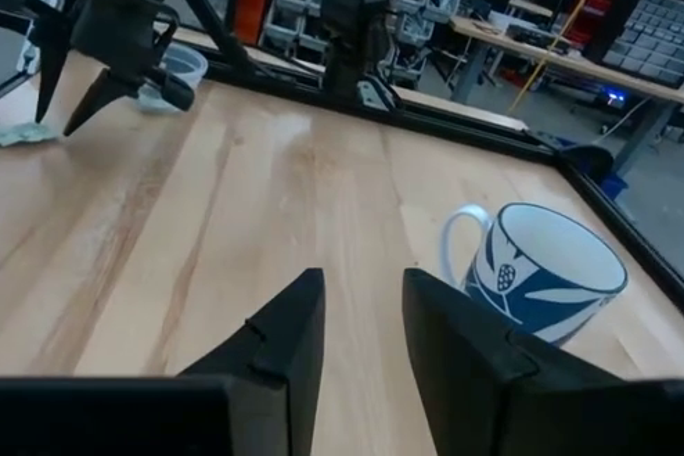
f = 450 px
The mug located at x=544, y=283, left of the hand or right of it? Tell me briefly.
The mug located at x=544, y=283 is positioned to the gripper's right.
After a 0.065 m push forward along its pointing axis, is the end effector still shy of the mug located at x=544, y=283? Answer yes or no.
Yes.
